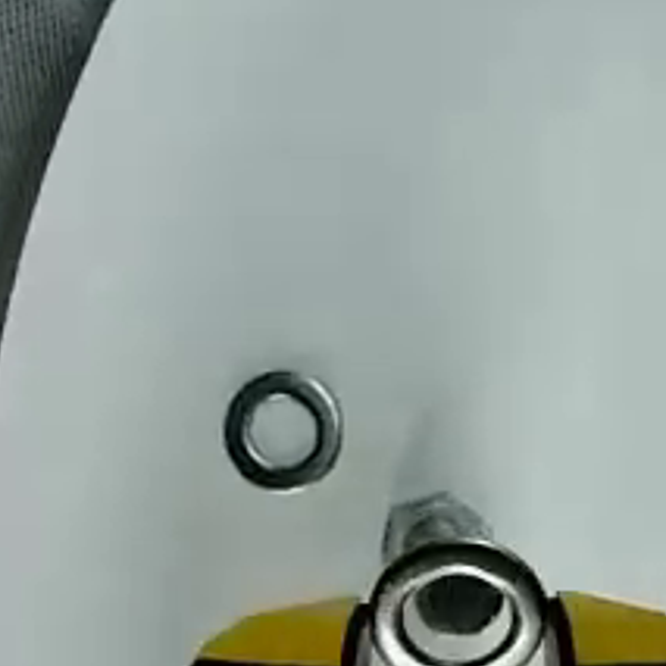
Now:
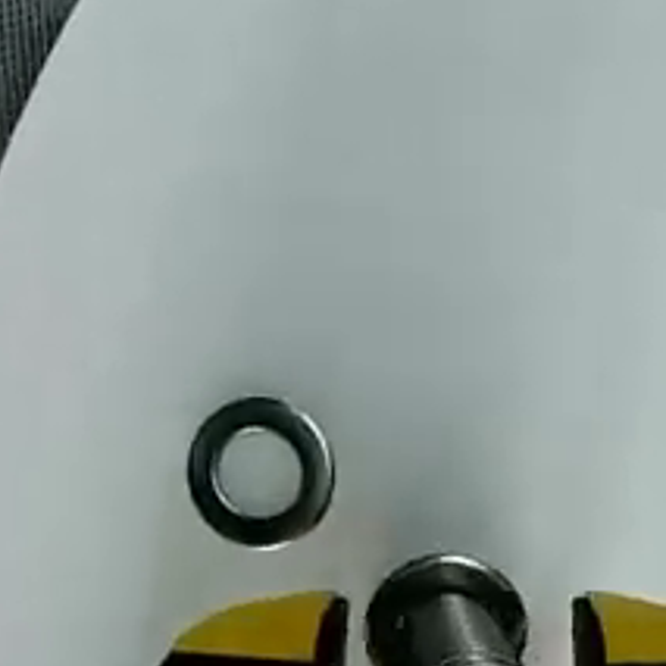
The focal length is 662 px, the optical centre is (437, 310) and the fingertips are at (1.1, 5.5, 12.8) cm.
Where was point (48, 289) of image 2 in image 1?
[95, 281]
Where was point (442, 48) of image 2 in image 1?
[423, 74]
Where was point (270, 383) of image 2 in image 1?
[287, 357]
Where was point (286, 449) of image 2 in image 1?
[304, 412]
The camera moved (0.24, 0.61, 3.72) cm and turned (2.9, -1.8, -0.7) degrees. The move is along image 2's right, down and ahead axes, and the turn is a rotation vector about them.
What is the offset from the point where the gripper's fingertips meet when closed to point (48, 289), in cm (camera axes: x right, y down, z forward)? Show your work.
Match in image 1: (95, 281)
Lens distortion: too large to triangulate
Depth: about 16.2 cm
Right of the camera: about -10.9 cm
Down from the camera: about -0.6 cm
From the fingertips = (right, down, depth) - fingertips = (-10.9, -0.6, 16.2) - (1.1, 5.5, 12.8) = (-12.0, -6.1, 3.4) cm
Would closing now pinch that exact spot? no
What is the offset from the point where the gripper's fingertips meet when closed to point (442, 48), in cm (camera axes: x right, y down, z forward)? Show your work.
Match in image 1: (423, 74)
Lens distortion: noticeable, but triangulation still works here
Without the rotation = (423, 74) rotated by (-2.9, 1.8, 0.7) degrees = (446, 111)
Disparity in y = 111 - 48 = 63 px
Pixels from centre = 111 - 310 = -199 px
Depth = (focal length * move down - pixels from centre * move ahead) / disparity = (662 * 0.61 - (-199) * 3.72) / 63 = (403.82 - (-740.28)) / 63 = 1144.1 / 63 = 18.2 cm
Right of the camera: about 0.1 cm
Down from the camera: about -7.6 cm
From the fingertips = (right, down, depth) - fingertips = (0.1, -7.6, 18.2) - (1.1, 5.5, 12.8) = (-1.0, -13.1, 5.4) cm
Would closing now pinch that exact spot? no
